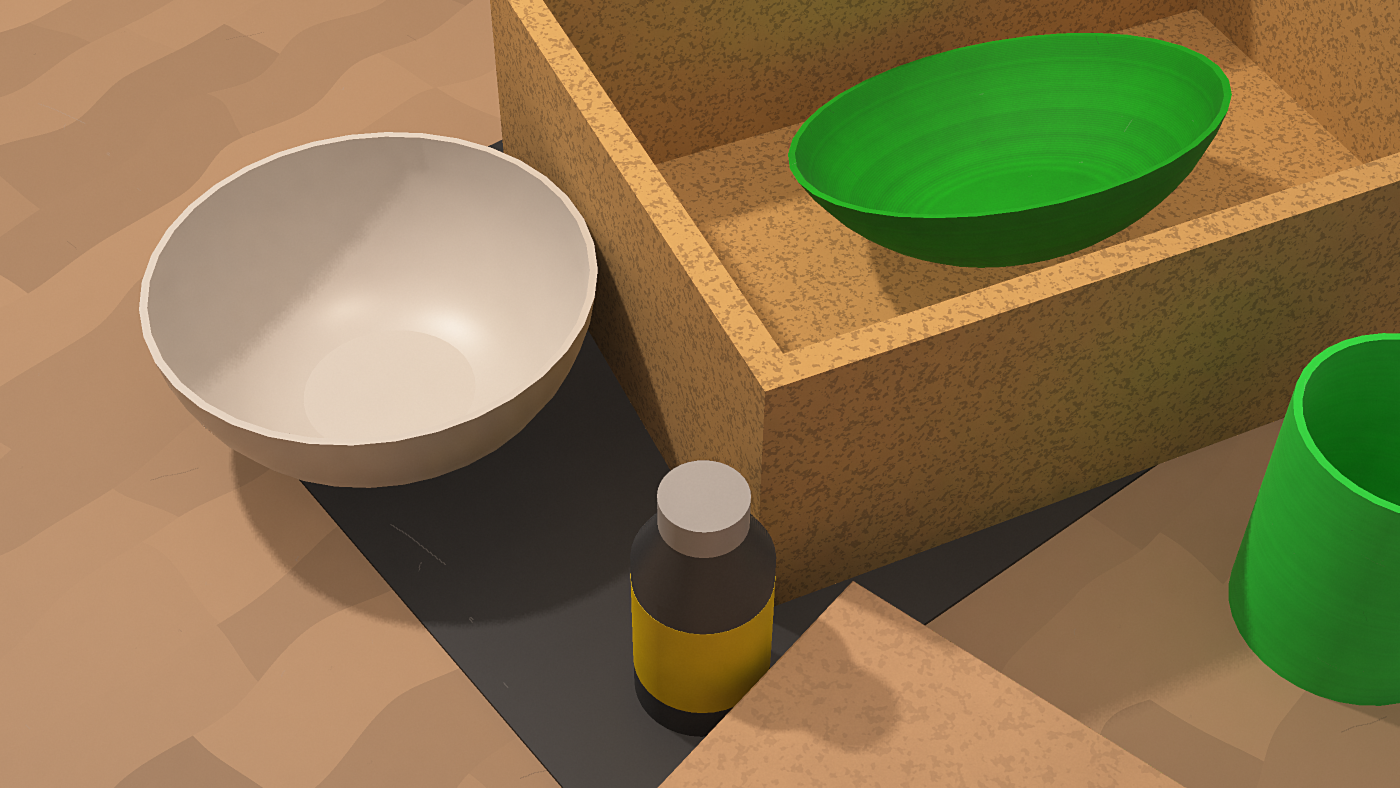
Of the two, the bottle at (x=700, y=598) and the bowl at (x=371, y=306), the one nearest the camera is the bottle.
Of the two, the point at (x=906, y=41) and the point at (x=1399, y=541), the one nearest the camera is the point at (x=1399, y=541).
Of the two, the point at (x=1231, y=286) and the point at (x=990, y=280), the one nearest the camera is the point at (x=1231, y=286).
Of the two, the point at (x=517, y=456) and the point at (x=905, y=648), the one nearest the camera is the point at (x=905, y=648).
The photo places the point at (x=1004, y=275) at a depth of 81 cm.
The bottle at (x=700, y=598) lies at a distance from the bowl at (x=371, y=306) of about 26 cm.
